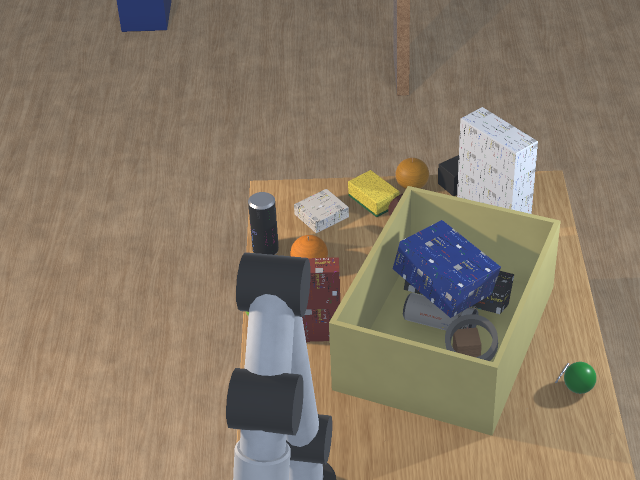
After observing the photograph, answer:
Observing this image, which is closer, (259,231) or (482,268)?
(482,268)

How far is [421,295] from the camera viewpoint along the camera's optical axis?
97.52 inches

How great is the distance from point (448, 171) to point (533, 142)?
9.45 inches

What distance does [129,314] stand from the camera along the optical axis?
357.5cm

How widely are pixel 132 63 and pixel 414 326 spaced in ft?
7.584

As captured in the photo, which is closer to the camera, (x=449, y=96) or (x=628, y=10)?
(x=449, y=96)

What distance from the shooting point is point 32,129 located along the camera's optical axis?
4.238 metres

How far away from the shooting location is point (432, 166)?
401.7 centimetres

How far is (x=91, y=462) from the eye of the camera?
319.1 cm

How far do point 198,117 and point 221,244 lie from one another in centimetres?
63.6

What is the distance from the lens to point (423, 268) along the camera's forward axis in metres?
2.397

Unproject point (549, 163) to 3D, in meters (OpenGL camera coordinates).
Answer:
(0.697, 0.232, -4.007)

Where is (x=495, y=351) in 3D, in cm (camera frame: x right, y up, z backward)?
(31.5, -20.0, -236.9)

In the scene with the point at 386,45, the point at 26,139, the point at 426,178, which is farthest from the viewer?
the point at 386,45

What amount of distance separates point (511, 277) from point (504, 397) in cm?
27.0

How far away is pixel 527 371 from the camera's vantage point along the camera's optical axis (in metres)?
2.393

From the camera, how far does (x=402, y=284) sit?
2.574 metres
